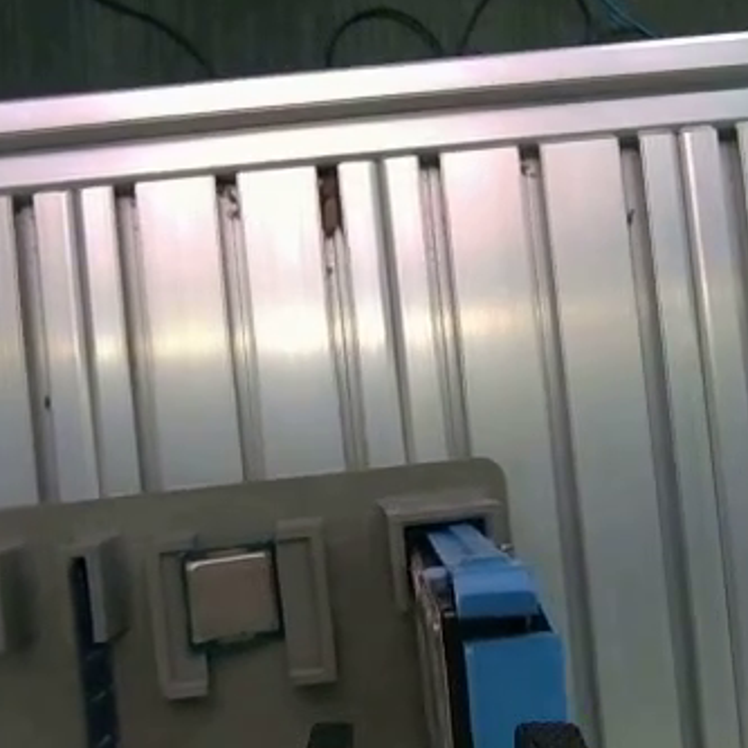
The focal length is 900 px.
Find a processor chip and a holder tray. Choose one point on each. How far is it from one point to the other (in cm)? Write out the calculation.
Processor chip: pixel (232, 594), depth ≈ 32.7 cm
Holder tray: pixel (30, 546), depth ≈ 33.5 cm
Gap across the image ≈ 7.9 cm
Depth gap = 33.5 - 32.7 = 0.8 cm
Straight-line distance = √(gap across the image² + depth gap²) = √(7.9² + 0.8²) = 7.9 cm
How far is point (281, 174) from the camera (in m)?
0.35
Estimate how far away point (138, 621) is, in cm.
33.4
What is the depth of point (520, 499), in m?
0.35
